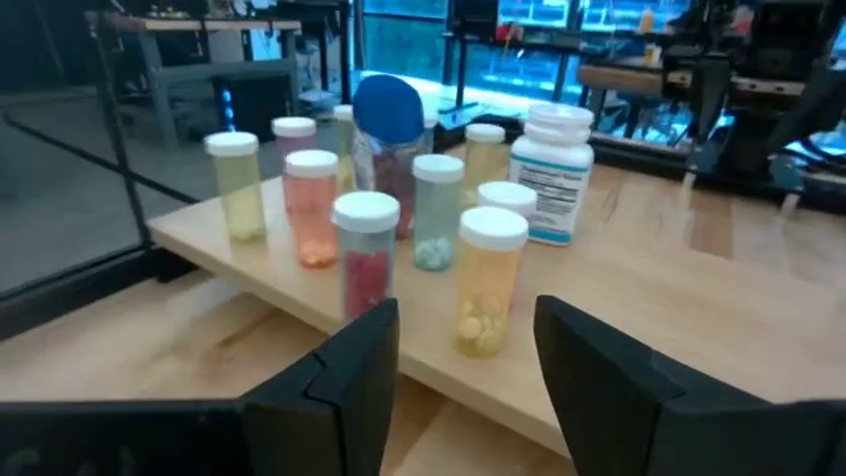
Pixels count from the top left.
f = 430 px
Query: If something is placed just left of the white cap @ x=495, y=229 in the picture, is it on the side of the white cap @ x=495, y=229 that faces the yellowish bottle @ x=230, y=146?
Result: yes
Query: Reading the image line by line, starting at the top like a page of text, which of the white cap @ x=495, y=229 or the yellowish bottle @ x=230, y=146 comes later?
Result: the white cap
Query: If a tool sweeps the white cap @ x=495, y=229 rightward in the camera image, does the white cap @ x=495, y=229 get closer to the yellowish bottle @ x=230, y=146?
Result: no
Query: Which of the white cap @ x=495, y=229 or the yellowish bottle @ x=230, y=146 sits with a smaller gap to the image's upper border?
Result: the yellowish bottle
